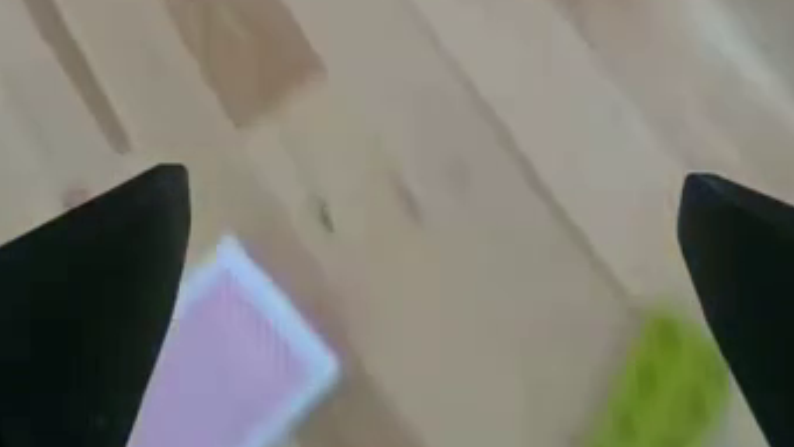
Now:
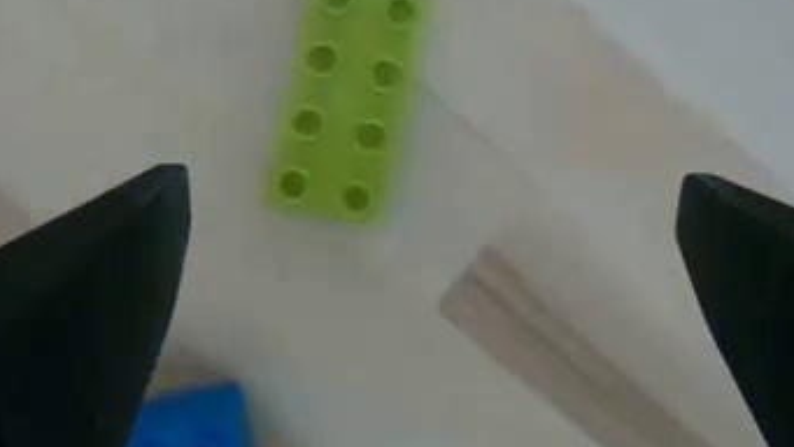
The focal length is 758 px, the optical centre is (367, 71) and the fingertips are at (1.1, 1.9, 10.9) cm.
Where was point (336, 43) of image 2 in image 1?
[660, 371]
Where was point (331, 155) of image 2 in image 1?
out of view
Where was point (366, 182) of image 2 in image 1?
out of view
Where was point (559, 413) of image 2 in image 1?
out of view
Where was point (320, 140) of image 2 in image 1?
[633, 443]
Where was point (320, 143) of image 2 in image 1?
[633, 445]
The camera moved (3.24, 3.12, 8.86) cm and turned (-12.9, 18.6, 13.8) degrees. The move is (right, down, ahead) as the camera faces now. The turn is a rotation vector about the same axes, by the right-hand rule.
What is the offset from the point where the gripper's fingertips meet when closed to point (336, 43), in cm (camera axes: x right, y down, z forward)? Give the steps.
Same point in image 1: (660, 371)
Lens distortion: small
Without the rotation = (660, 371) rotated by (12.9, -18.6, -13.8) degrees = (429, 133)
Disparity in x = 429 - 336 = 93 px
Pixels from centre = 429 - 367 = 62 px
Depth = (focal length · move right - pixels from centre · move ahead) / disparity = (758 · 3.24 - 62 · 8.86) / 93 = (2455.92 - 549.32) / 93 = 1906.6 / 93 = 20.5 cm
Right of the camera = (x - centre x) · depth / focal length = (336 - 367) · 20.5 / 758 = -0.8 cm
Down from the camera = (y - centre y) · depth / focal length = (43 - 71) · 20.5 / 758 = -0.8 cm
From the fingertips = (right, down, depth) - fingertips = (-0.8, -0.8, 20.5) - (1.1, 1.9, 10.9) = (-1.9, -2.7, 9.6) cm
Would the fingertips close on that exact spot? no
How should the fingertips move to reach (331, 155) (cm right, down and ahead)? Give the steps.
Same point in image 1: out of view, so can't triangulate
Depth ≈ 19.9 cm
Right of the camera = (x - centre x) · depth / focal length = (331 - 367) · 19.9 / 758 = -0.9 cm
Down from the camera = (y - centre y) · depth / focal length = (155 - 71) · 19.9 / 758 = 2.2 cm
From the fingertips = (right, down, depth) - fingertips = (-0.9, 2.2, 19.9) - (1.1, 1.9, 10.9) = (-2.0, 0.3, 9.0) cm
Would the fingertips close on that exact spot? no
